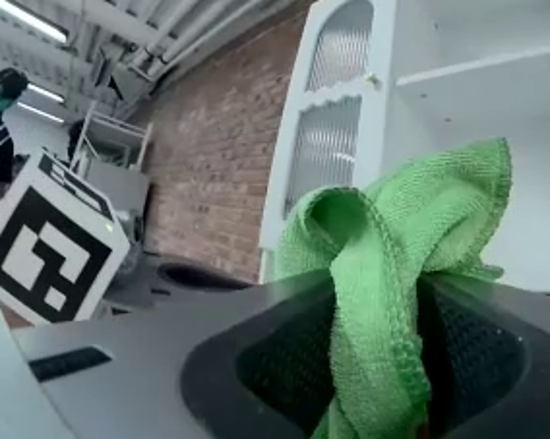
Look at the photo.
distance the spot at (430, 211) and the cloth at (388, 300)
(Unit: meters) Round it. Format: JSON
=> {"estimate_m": 0.03}
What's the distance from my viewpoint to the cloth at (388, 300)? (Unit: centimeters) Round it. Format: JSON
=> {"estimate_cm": 9}
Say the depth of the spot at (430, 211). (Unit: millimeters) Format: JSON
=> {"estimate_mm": 96}
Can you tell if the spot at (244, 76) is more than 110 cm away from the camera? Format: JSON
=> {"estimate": true}
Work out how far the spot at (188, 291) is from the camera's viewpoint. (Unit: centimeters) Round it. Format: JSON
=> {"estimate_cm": 22}
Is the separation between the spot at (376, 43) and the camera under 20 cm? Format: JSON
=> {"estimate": false}
